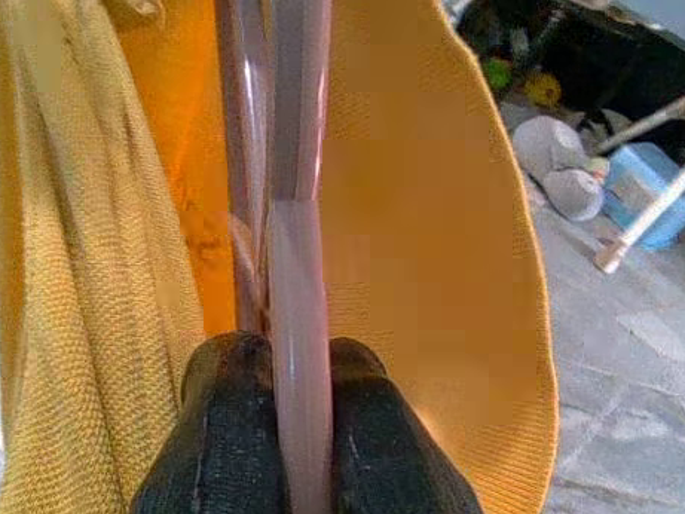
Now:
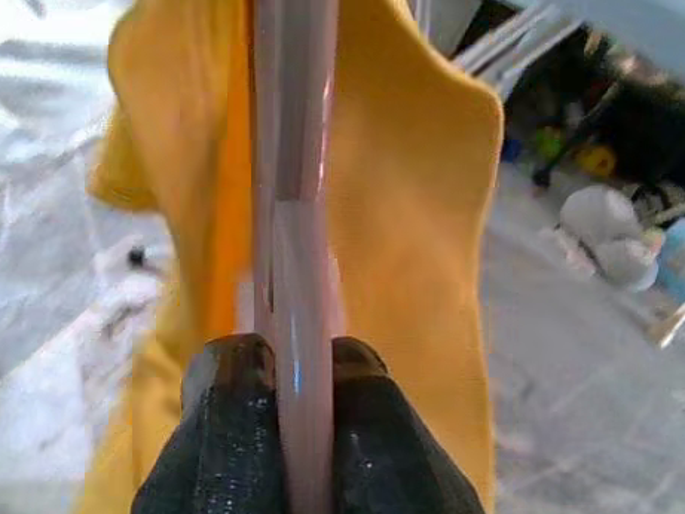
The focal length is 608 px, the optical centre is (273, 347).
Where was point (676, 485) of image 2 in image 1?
[623, 403]
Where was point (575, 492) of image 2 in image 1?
hidden
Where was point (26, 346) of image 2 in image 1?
out of view
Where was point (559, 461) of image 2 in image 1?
hidden
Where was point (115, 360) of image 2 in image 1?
hidden
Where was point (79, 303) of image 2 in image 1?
hidden
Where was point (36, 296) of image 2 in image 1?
out of view
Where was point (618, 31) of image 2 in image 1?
out of view
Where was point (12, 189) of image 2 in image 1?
out of view
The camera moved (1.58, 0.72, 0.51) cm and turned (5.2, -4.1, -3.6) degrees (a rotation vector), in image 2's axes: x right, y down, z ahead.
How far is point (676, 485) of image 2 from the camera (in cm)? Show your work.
Same point in image 1: (623, 403)
Lens distortion: small
Without the rotation = (623, 403) rotated by (-5.2, 4.1, 3.6) degrees = (683, 488)
Parallax in x = 683 - 676 = 7 px, too small to triangulate
Depth ≈ 127.1 cm
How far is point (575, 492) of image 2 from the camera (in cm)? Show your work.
Same point in image 1: hidden, so can't triangulate
Depth ≈ 115.3 cm
